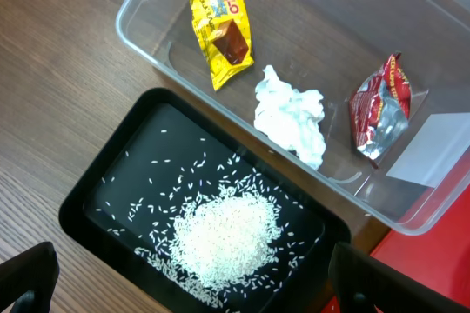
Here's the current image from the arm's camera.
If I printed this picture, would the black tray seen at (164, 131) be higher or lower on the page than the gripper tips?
Higher.
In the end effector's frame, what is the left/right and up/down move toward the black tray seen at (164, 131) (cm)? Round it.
4cm left / 5cm down.
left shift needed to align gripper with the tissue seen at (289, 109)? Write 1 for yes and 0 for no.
0
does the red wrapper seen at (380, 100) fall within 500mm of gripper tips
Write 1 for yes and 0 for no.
1
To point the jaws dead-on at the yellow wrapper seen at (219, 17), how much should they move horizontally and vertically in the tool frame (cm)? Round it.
2cm right / 7cm up.
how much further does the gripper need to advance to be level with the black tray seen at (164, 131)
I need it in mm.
239mm.
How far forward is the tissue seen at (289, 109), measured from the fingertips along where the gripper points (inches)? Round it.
9in.
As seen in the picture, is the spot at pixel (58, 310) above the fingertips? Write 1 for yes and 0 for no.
0.
